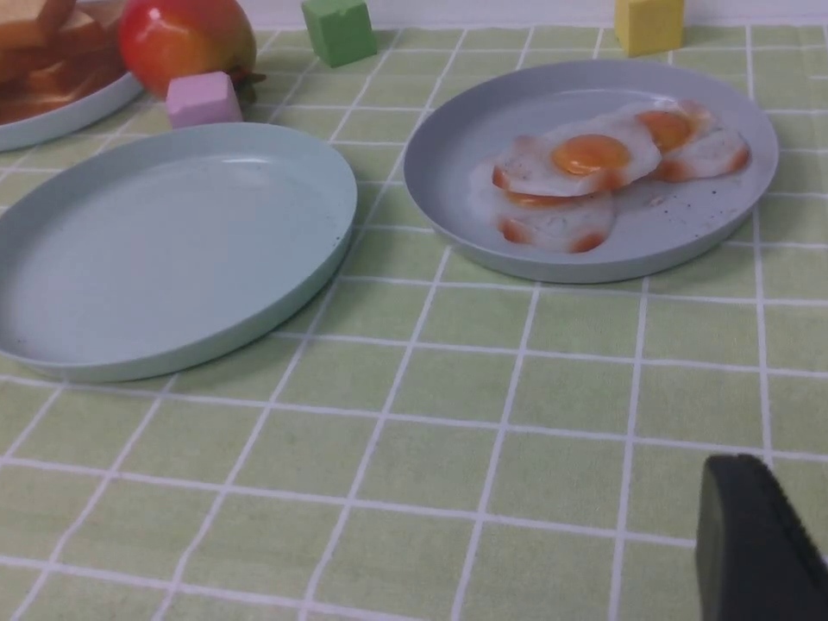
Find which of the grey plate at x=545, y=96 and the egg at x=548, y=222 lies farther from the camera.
Of the grey plate at x=545, y=96 and the egg at x=548, y=222, the more remote from the camera is the grey plate.
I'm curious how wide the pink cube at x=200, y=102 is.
The estimated width of the pink cube at x=200, y=102 is 1.5 inches.
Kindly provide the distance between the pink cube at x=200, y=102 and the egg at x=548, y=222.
The egg at x=548, y=222 lies at a distance from the pink cube at x=200, y=102 of about 8.5 inches.
